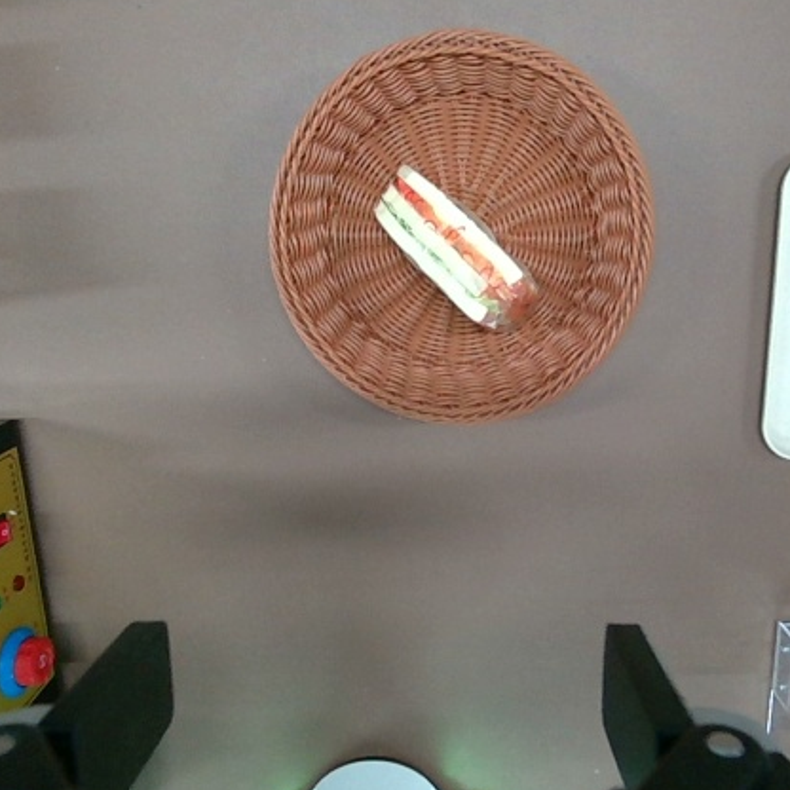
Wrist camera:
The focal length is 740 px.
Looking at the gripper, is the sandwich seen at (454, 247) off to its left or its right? Pretty sure it's right.
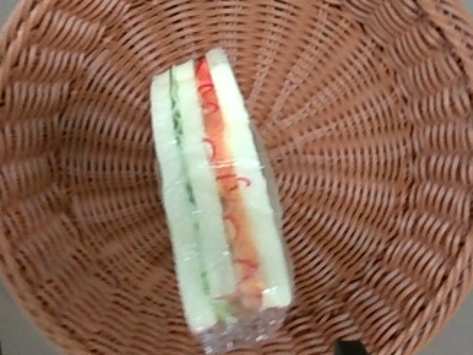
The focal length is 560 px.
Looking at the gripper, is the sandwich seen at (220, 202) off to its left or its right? Pretty sure it's right.
